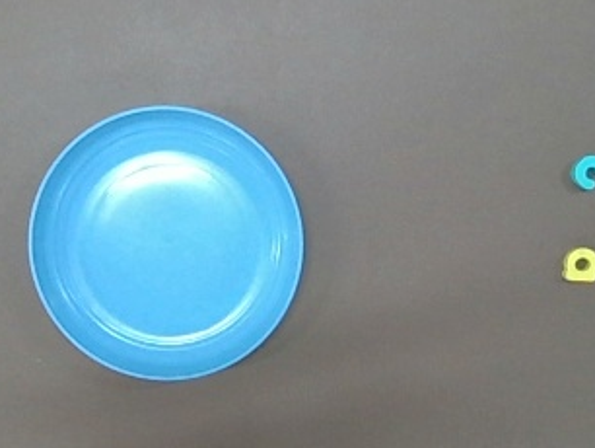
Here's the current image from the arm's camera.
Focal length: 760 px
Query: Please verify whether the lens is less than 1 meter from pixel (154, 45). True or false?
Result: true
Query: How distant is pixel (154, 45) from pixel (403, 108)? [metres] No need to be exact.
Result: 0.19
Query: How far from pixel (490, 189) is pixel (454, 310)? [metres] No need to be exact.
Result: 0.09
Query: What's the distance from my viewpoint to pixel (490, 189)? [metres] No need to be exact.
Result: 0.58
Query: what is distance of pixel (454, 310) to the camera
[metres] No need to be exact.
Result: 0.58
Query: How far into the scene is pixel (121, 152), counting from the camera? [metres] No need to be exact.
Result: 0.54
